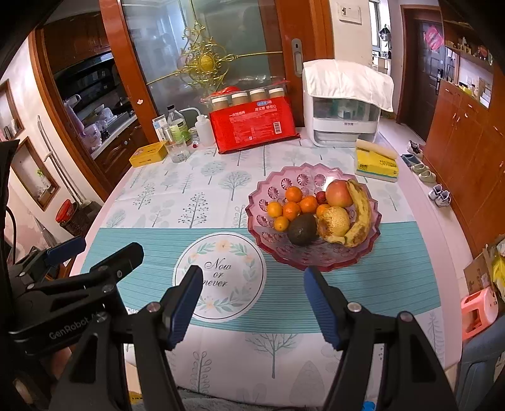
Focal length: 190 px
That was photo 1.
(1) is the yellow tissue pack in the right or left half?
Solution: left
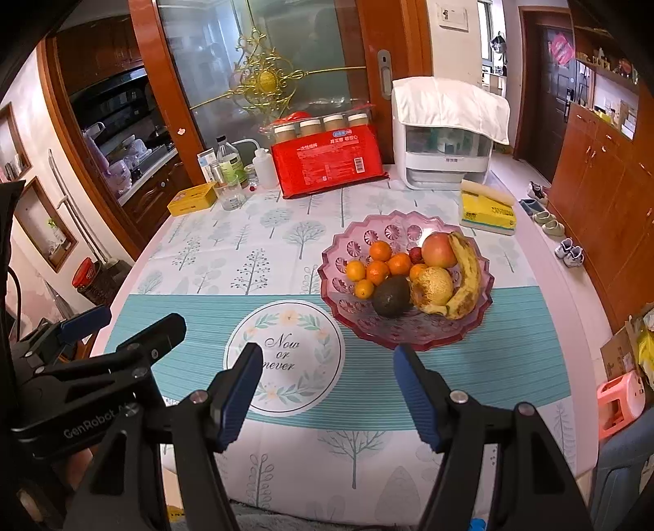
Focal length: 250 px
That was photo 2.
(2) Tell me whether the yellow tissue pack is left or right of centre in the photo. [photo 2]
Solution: left
